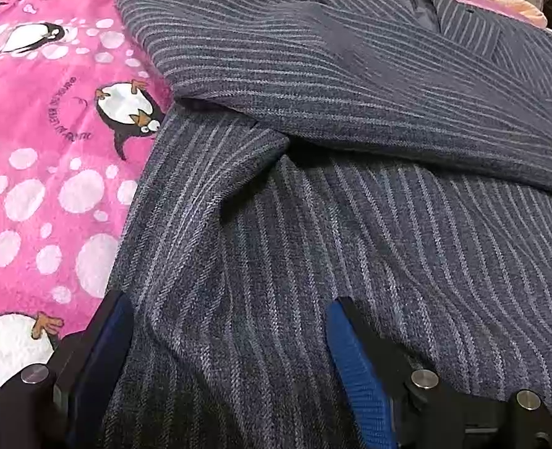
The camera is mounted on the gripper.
The surface at <287, 392> and the surface at <220, 193> are 7 cm apart.
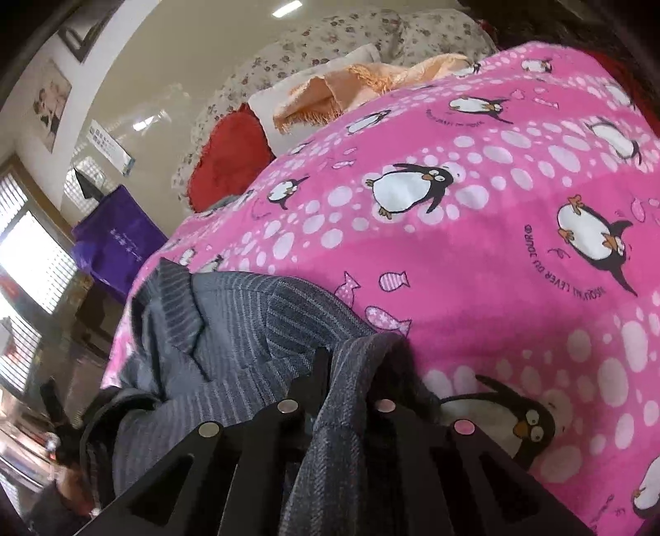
The surface at <494, 364> and the surface at <319, 268> are 11 cm apart.
